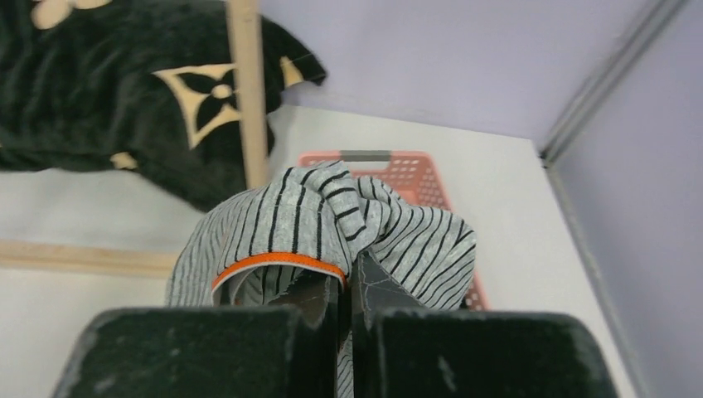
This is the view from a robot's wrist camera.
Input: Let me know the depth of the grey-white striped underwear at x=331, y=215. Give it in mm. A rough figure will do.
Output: 118 mm
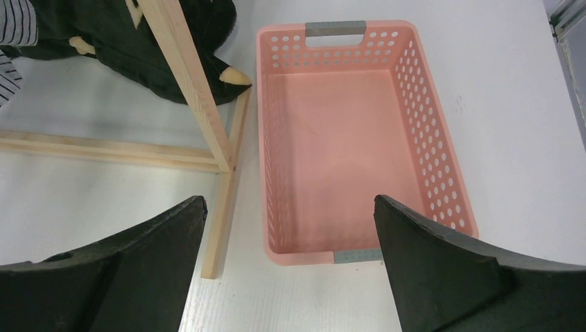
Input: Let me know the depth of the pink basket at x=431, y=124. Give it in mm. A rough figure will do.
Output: 356 mm
